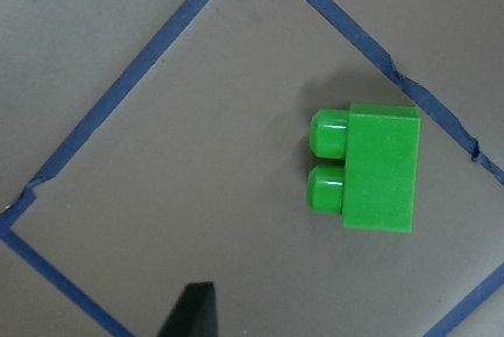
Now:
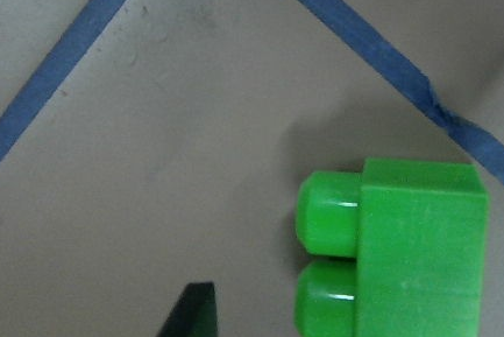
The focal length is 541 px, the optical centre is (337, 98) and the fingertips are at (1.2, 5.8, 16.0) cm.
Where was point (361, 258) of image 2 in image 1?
[347, 157]
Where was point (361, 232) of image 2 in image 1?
[347, 142]
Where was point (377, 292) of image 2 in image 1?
[356, 176]
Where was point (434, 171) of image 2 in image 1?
[392, 109]
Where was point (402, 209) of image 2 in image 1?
[372, 128]
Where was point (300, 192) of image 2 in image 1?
[312, 120]
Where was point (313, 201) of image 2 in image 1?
[320, 125]
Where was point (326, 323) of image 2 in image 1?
[325, 198]
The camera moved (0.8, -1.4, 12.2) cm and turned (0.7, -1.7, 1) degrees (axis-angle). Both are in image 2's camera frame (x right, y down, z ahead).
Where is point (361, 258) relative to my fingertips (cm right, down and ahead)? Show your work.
Match in image 1: (347, 157)
Lens distortion: small
With the camera's turn undone = (347, 157) rotated by (-0.7, 1.7, -1) degrees = (364, 163)
Disparity in y = 163 - 258 = -95 px
Pixels from centre = 163 - 98 = 65 px
Depth = (focal length · move down - pixels from centre · move ahead) / disparity = (541 · (-1.4) - 65 · 12.2) / (-95) = (-757.4 - 793) / (-95) = -1550.4 / (-95) = 16.3 cm
Right of the camera = (x - centre x) · depth / focal length = (361 - 337) · 16.3 / 541 = 0.7 cm
Down from the camera = (y - centre y) · depth / focal length = (258 - 98) · 16.3 / 541 = 4.8 cm
From the fingertips = (right, down, depth) - fingertips = (0.7, 4.8, 16.3) - (1.2, 5.8, 16.0) = (-0.5, -1.0, 0.3) cm
Would closing now pinch that exact spot? yes
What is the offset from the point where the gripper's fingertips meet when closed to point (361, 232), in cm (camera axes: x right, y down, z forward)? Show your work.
Match in image 1: (347, 142)
Lens distortion: small
With the camera's turn undone = (347, 142) rotated by (-0.7, 1.7, -1) degrees = (364, 148)
Disparity in y = 148 - 232 = -84 px
Pixels from centre = 148 - 98 = 50 px
Depth = (focal length · move down - pixels from centre · move ahead) / disparity = (541 · (-1.4) - 50 · 12.2) / (-84) = (-757.4 - 610) / (-84) = -1367.4 / (-84) = 16.3 cm
Right of the camera = (x - centre x) · depth / focal length = (361 - 337) · 16.3 / 541 = 0.7 cm
Down from the camera = (y - centre y) · depth / focal length = (232 - 98) · 16.3 / 541 = 4.0 cm
From the fingertips = (right, down, depth) - fingertips = (0.7, 4.0, 16.3) - (1.2, 5.8, 16.0) = (-0.5, -1.8, 0.3) cm
Would closing now pinch that exact spot? maybe
